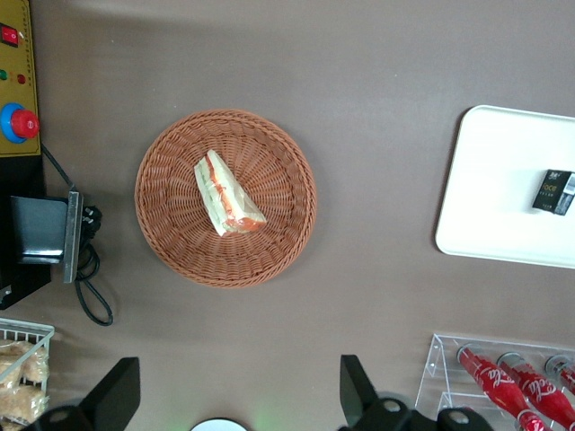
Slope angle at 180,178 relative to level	4°
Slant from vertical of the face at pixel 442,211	90°
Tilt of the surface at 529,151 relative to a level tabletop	0°
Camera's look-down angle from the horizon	78°
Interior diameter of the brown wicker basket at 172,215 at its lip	275 millimetres
